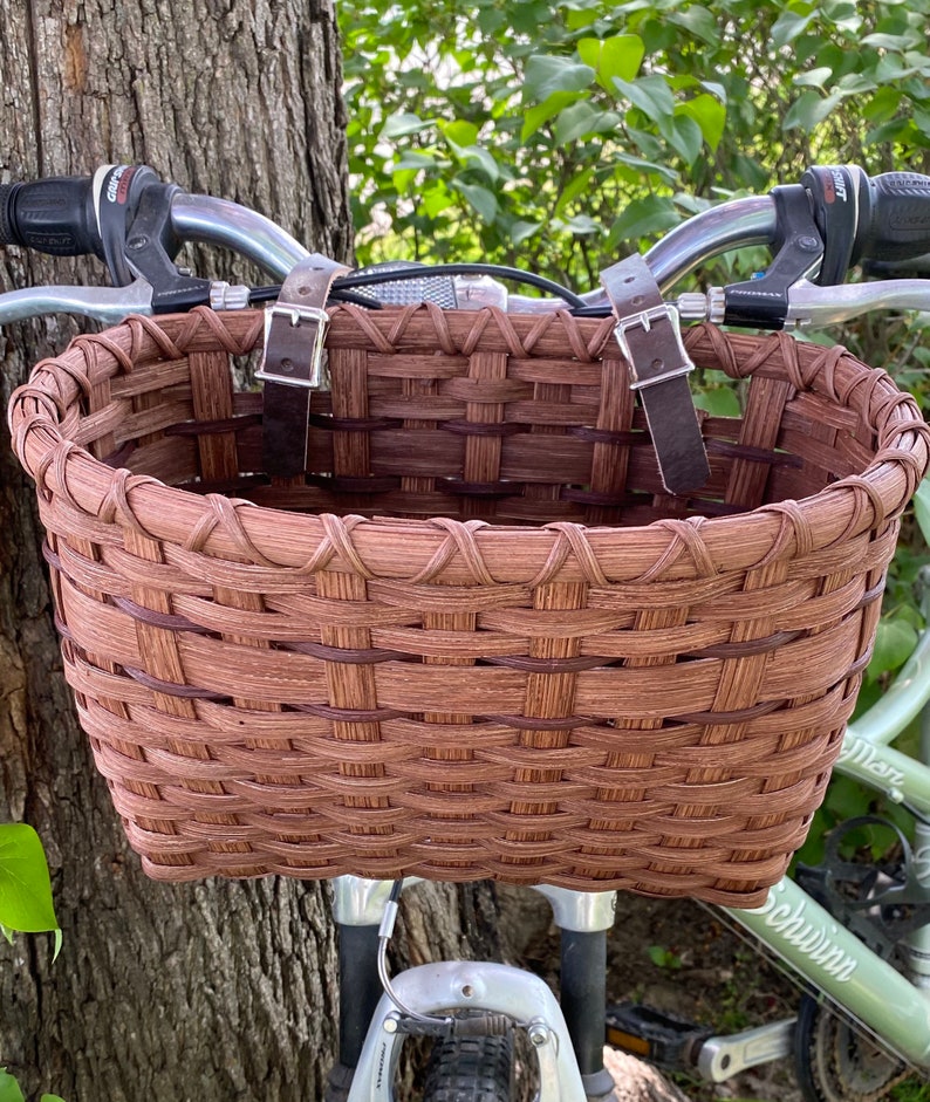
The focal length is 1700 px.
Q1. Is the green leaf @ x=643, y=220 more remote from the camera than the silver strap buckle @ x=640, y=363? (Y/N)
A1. Y.

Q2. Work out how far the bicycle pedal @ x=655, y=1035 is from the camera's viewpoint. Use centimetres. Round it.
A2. 120 centimetres.

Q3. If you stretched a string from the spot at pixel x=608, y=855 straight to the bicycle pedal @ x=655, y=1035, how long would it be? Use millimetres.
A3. 542 millimetres.

